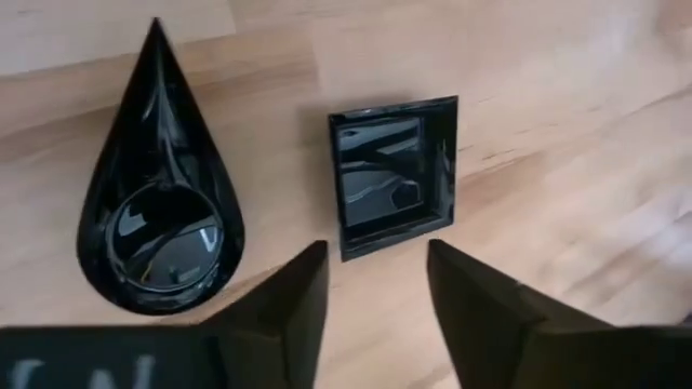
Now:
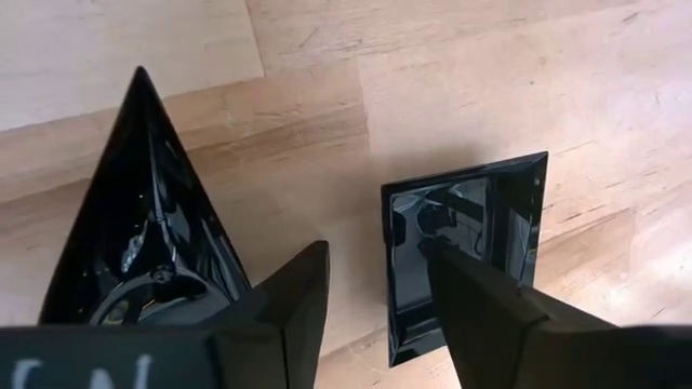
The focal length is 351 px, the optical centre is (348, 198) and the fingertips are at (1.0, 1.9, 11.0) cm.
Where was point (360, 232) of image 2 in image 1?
[315, 160]
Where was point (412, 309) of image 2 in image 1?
[360, 223]
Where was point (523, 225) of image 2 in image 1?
[445, 160]
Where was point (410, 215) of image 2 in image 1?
[351, 143]
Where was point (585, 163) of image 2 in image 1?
[499, 111]
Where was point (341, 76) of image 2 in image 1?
[297, 34]
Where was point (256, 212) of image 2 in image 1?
[234, 138]
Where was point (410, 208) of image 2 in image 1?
[351, 137]
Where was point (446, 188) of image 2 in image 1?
[378, 121]
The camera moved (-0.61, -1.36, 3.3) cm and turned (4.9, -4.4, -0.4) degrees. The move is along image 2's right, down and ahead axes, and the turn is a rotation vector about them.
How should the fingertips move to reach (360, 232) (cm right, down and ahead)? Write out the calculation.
Same point in image 1: (315, 160)
Lens distortion: small
Without the rotation = (315, 160) rotated by (-4.9, 4.4, 0.4) degrees = (342, 190)
Shift in y = 190 - 232 = -42 px
Pixels from centre = 190 - 198 = -8 px
Depth = (focal length * move down - pixels from centre * move ahead) / shift = (351 * (-1.36) - (-8) * 3.3) / (-42) = (-477.36 - (-26.4)) / (-42) = -450.96 / (-42) = 10.7 cm
Right of the camera = (x - centre x) * depth / focal length = (360 - 348) * 10.7 / 351 = 0.4 cm
Down from the camera = (y - centre y) * depth / focal length = (232 - 198) * 10.7 / 351 = 1.0 cm
Offset = (right, down, depth) - fingertips = (0.4, 1.0, 10.7) - (1.0, 1.9, 11.0) = (-0.6, -0.9, -0.3) cm
Between the fingers? yes
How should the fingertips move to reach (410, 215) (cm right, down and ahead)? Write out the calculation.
Same point in image 1: (351, 143)
Lens distortion: small
Without the rotation = (351, 143) rotated by (-4.9, 4.4, 0.4) degrees = (378, 173)
Shift in y = 173 - 215 = -42 px
Pixels from centre = 173 - 198 = -25 px
Depth = (focal length * move down - pixels from centre * move ahead) / shift = (351 * (-1.36) - (-25) * 3.3) / (-42) = (-477.36 - (-82.5)) / (-42) = -394.86 / (-42) = 9.4 cm
Right of the camera = (x - centre x) * depth / focal length = (410 - 348) * 9.4 / 351 = 1.7 cm
Down from the camera = (y - centre y) * depth / focal length = (215 - 198) * 9.4 / 351 = 0.5 cm
Offset = (right, down, depth) - fingertips = (1.7, 0.5, 9.4) - (1.0, 1.9, 11.0) = (0.7, -1.4, -1.6) cm
Between the fingers? no
